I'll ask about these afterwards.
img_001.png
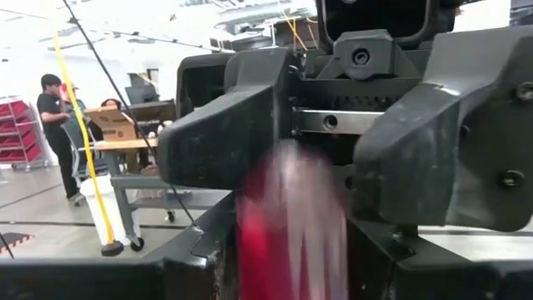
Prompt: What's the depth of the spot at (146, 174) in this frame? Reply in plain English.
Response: I'd say 227.3cm.

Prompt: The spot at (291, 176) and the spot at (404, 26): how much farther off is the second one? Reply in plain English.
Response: Depth difference is 5.4cm.

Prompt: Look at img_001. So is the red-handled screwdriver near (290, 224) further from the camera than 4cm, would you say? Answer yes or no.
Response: yes

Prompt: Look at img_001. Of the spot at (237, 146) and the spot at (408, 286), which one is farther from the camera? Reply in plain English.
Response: The spot at (237, 146) is farther.

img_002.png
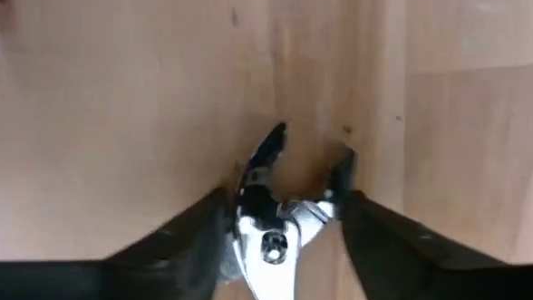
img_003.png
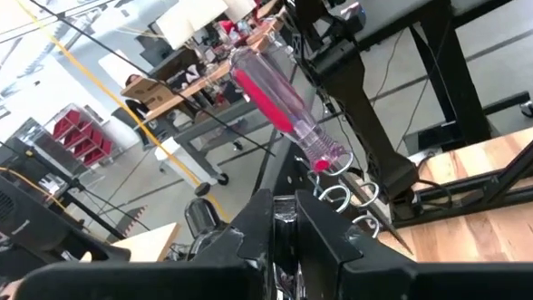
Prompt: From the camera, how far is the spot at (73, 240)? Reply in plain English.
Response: It's roughly 113.0cm from the lens.

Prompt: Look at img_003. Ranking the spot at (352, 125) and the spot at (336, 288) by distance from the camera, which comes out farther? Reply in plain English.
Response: The spot at (352, 125) is further.

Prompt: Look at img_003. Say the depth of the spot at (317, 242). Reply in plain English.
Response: The camera is 7.5cm from the spot at (317, 242).

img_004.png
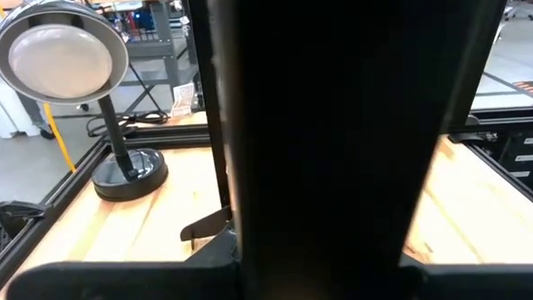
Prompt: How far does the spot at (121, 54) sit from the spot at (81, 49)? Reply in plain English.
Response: Around 4.1cm, point to point.

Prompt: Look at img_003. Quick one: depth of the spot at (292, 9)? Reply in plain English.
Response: It's roughly 39.2cm from the lens.

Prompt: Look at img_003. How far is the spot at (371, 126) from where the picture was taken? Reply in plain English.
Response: Somewhere near 49.5cm.

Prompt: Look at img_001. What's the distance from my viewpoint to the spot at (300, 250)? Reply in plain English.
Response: Approximately 7.8cm.

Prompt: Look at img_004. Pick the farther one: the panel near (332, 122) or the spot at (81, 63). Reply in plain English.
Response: The spot at (81, 63) is the farther one.

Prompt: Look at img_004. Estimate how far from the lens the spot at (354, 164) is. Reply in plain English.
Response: Estimated at 5.0cm.

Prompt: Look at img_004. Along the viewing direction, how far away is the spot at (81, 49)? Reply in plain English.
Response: Close to 32.7cm.

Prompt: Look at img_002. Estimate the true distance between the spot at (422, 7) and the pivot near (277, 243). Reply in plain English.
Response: Straight line: 8.3cm.

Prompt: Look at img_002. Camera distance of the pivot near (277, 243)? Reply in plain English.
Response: The camera is 10.1cm from the pivot near (277, 243).

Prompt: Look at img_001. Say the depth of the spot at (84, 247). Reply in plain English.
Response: Close to 269.4cm.

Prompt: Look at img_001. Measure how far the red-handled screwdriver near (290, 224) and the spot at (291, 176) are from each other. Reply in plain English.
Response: Somewhere around 1.3cm.

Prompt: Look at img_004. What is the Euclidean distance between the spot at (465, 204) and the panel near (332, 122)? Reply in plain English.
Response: Somewhere around 42.3cm.

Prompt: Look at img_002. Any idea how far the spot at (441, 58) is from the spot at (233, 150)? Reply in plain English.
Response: That's roughly 6.4cm.

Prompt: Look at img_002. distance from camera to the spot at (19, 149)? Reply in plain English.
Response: It's roughly 8.7cm from the lens.

